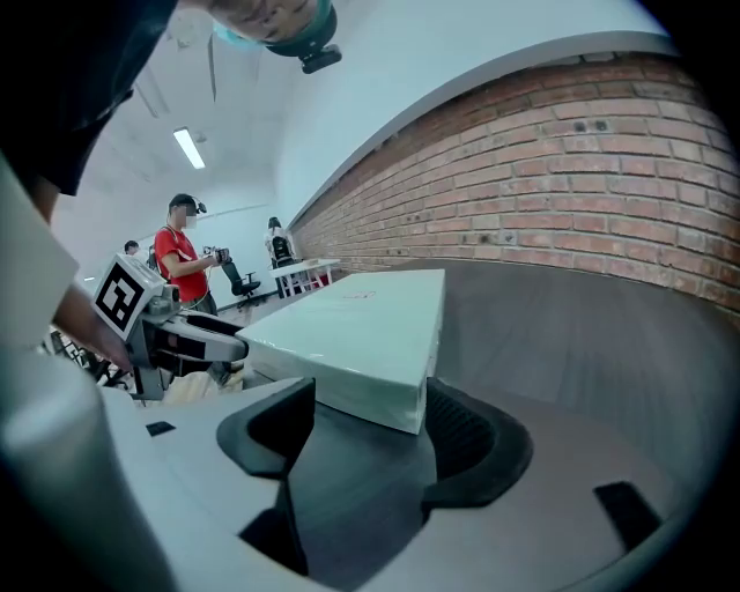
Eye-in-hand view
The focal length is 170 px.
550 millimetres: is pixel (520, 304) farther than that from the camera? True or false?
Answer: false
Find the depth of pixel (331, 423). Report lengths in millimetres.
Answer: approximately 136 millimetres
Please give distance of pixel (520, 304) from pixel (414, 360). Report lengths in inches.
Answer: approximately 12.0 inches
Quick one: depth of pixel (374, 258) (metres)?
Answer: approximately 1.278 metres
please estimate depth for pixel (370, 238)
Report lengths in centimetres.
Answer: approximately 124.6 centimetres
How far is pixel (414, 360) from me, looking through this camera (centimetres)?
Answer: approximately 10.6 centimetres
